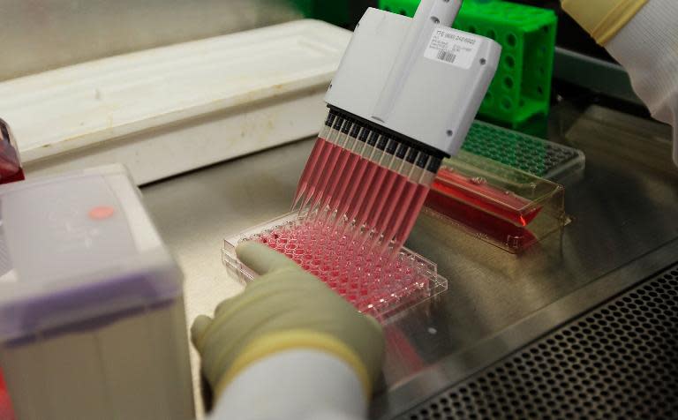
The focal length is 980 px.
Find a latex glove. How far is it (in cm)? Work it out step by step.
Pixel: (283, 323)
Endpoints: (199, 318), (380, 328)
Size in the image = √((380 - 199)² + (328 - 318)²) = 181 px
True size ≈ 10.9 cm
Depth = focal length × true size / size in the image = 980 × 10.9 / 181 = 59.0 cm
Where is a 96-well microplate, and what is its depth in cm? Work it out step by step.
Pixel: (344, 264)
Endpoints: (228, 239), (440, 292)
Size in the image = √((440 - 228)² + (292 - 239)²) = 219 px
True size ≈ 15.8 cm
Depth = focal length × true size / size in the image = 980 × 15.8 / 219 = 70.7 cm
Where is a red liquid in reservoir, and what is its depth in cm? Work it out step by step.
Pixel: (483, 209)
Endpoints: (431, 186), (535, 237)
Size in the image = √((535 - 431)² + (237 - 186)²) = 116 px
True size ≈ 9.3 cm
Depth = focal length × true size / size in the image = 980 × 9.3 / 116 = 78.6 cm
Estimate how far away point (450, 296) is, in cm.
71.6
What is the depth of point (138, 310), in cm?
54.7
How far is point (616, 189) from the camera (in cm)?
86.2
